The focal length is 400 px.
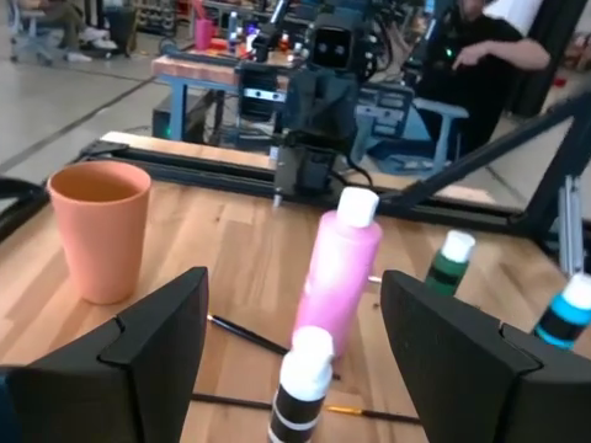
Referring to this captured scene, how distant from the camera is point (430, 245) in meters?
0.60

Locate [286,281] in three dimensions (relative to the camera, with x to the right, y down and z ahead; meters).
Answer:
(-0.012, 0.069, 0.465)

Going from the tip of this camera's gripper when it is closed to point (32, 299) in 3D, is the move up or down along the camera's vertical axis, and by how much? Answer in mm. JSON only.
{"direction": "down", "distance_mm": 56}

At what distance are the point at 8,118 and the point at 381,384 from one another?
3610 mm

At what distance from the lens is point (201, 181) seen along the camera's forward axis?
634 millimetres

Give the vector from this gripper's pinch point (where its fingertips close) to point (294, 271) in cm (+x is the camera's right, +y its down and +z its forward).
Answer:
(-0.3, 4.0, 37.5)

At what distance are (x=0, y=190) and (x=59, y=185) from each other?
200 millimetres

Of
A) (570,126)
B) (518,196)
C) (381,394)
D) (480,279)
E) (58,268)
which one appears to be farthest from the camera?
(518,196)

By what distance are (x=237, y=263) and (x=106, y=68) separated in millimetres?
5368

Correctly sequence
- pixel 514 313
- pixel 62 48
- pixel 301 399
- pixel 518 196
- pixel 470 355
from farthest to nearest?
1. pixel 62 48
2. pixel 518 196
3. pixel 514 313
4. pixel 301 399
5. pixel 470 355

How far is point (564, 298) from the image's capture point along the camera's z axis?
1.287 ft

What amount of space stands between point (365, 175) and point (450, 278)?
0.29 m

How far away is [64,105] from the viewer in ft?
11.24

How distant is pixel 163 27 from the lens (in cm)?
550.0

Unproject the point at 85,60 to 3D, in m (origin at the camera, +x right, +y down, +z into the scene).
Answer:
(-2.749, -2.104, 4.975)

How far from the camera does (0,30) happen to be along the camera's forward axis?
14.977 ft

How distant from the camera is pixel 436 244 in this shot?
1.990 ft

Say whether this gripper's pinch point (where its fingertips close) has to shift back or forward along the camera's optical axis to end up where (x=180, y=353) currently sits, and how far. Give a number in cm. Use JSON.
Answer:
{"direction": "back", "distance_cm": 3.1}

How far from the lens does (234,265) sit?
47.3cm

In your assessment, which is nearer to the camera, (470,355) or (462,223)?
(470,355)

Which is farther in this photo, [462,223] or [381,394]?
[462,223]

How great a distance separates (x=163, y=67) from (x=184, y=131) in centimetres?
27.0

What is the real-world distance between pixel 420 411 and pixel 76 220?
30.8 cm

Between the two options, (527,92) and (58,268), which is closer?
(58,268)

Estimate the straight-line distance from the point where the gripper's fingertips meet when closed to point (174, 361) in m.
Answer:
0.04

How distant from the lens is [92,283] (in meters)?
0.36

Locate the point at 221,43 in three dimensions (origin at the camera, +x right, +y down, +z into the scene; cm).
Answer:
(-35.7, -84.3, 186.6)
